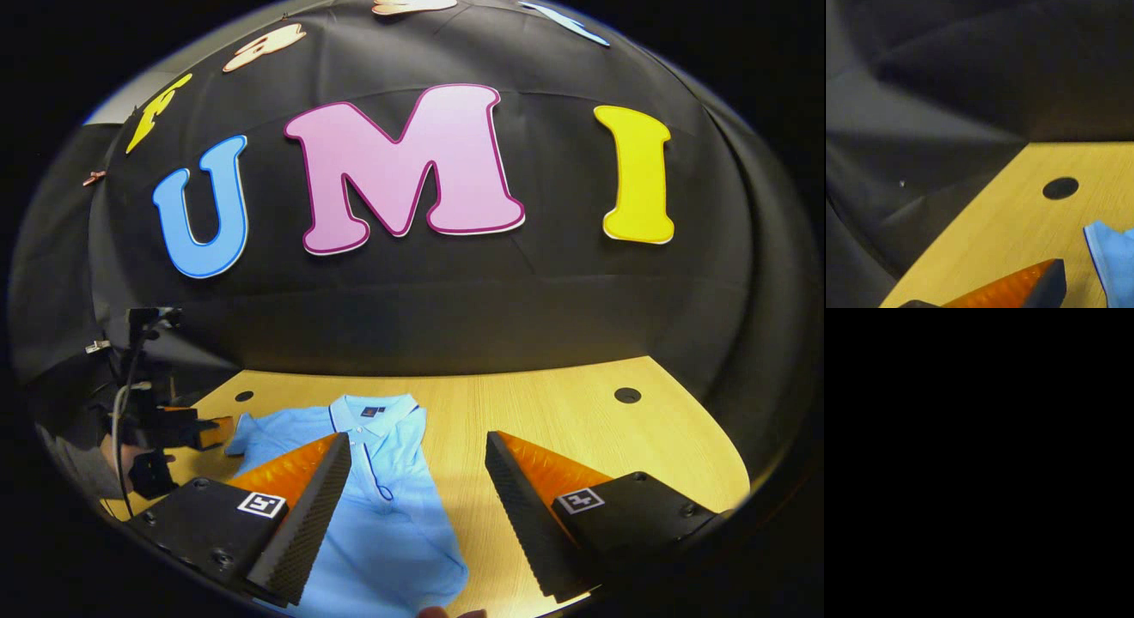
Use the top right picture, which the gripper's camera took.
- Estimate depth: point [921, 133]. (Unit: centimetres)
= 56.4
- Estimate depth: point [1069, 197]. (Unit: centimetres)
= 35.3
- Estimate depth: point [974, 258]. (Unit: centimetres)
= 31.9
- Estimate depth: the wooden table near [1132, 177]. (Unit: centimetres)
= 33.0
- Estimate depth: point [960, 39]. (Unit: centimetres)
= 39.6
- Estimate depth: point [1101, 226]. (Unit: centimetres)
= 27.1
